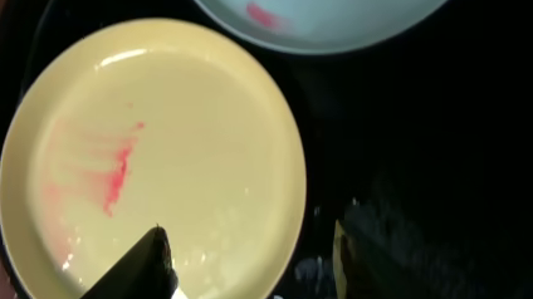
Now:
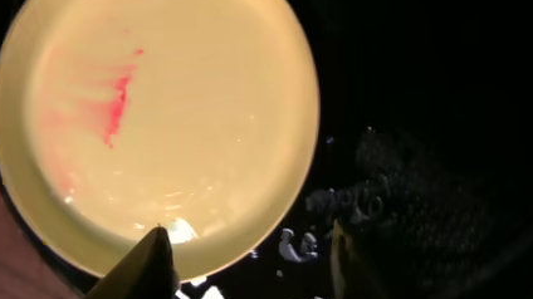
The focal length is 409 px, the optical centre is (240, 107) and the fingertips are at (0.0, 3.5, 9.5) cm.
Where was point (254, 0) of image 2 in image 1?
[246, 81]
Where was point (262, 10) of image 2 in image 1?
[253, 90]
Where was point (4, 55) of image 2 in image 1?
[14, 126]
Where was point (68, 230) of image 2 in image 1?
[64, 297]
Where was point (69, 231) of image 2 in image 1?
out of view
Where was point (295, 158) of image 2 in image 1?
[285, 228]
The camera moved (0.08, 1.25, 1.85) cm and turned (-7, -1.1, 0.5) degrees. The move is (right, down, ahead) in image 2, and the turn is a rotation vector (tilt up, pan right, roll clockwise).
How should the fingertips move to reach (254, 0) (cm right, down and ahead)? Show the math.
Match in image 1: (246, 81)
Lens distortion: small
With the camera's turn undone = (246, 81) rotated by (7, 1.1, -0.5) degrees = (254, 30)
Disparity in y = 30 - 0 = 30 px
Pixels from centre = 30 - 107 = -77 px
Depth = (focal length · move down - pixels from centre · move ahead) / disparity = (409 · 1.25 - (-77) · 1.85) / 30 = (511.25 - (-142.45)) / 30 = 653.7 / 30 = 21.8 cm
Right of the camera = (x - centre x) · depth / focal length = (254 - 240) · 21.8 / 409 = 0.7 cm
Down from the camera = (y - centre y) · depth / focal length = (0 - 107) · 21.8 / 409 = -5.7 cm
From the fingertips = (right, down, depth) - fingertips = (0.7, -5.7, 21.8) - (0.0, 3.5, 9.5) = (0.7, -9.2, 12.3) cm
Between the fingers? no
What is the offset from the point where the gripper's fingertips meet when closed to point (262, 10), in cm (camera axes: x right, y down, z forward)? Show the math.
Match in image 1: (253, 90)
Lens distortion: small
With the camera's turn undone = (253, 90) rotated by (7, 1.1, -0.5) degrees = (261, 39)
Disparity in y = 39 - 10 = 29 px
Pixels from centre = 39 - 107 = -68 px
Depth = (focal length · move down - pixels from centre · move ahead) / disparity = (409 · 1.25 - (-68) · 1.85) / 29 = (511.25 - (-125.8)) / 29 = 637.05 / 29 = 22.0 cm
Right of the camera = (x - centre x) · depth / focal length = (262 - 240) · 22.0 / 409 = 1.2 cm
Down from the camera = (y - centre y) · depth / focal length = (10 - 107) · 22.0 / 409 = -5.2 cm
From the fingertips = (right, down, depth) - fingertips = (1.2, -5.2, 22.0) - (0.0, 3.5, 9.5) = (1.2, -8.7, 12.5) cm
Between the fingers? no
